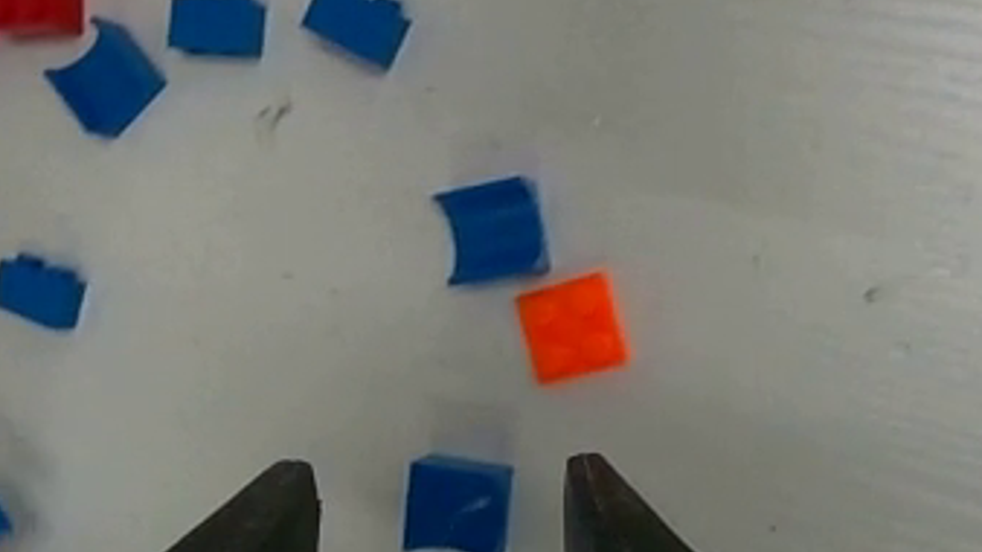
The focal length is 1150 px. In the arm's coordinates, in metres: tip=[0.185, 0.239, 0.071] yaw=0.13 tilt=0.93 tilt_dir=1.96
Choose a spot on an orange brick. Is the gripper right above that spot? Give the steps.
Orange brick: pixel (573, 332)
Going straight down, the gripper lands at: (548, 449)
Error right in the picture ≈ 0.006 m
Error up in the picture ≈ 0.019 m
Picture right, in the arm's axes = (cos(yaw), sin(yaw)) = (cos(0.13), sin(0.13)) = (0.992, 0.130)
Picture up, in the arm's axes = (-sin(yaw), cos(yaw)) = (-0.130, 0.992)
Move = error right · picture right + error up · picture up = 0.006 · (0.992, 0.130) + 0.019 · (-0.130, 0.992) = (0.003, 0.020) m
New position = tip + move = (0.185, 0.239) + (0.003, 0.020) = (0.188, 0.259) m
Distance to move = √(0.003² + 0.020²) = 0.02022 m
Lined up (within 0.02 m)? 0.02022 ≥ 0.02, so no
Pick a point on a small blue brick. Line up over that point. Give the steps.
Small blue brick: pixel (361, 21)
Going straight down, the gripper lands at: (548, 449)
Error right in the picture ≈ -0.030 m
Error up in the picture ≈ 0.074 m
Picture right, in the arm's axes = (cos(yaw), sin(yaw)) = (cos(0.13), sin(0.13)) = (0.992, 0.130)
Picture up, in the arm's axes = (-sin(yaw), cos(yaw)) = (-0.130, 0.992)
Move = error right · picture right + error up · picture up = -0.030 · (0.992, 0.130) + 0.074 · (-0.130, 0.992) = (-0.039, 0.070) m
New position = tip + move = (0.185, 0.239) + (-0.039, 0.070) = (0.146, 0.309) m
Distance to move = √((-0.039)² + 0.070²) = 0.080 m
Lined up before the move (within 0.02 m)? 0.080 ≥ 0.02, so no
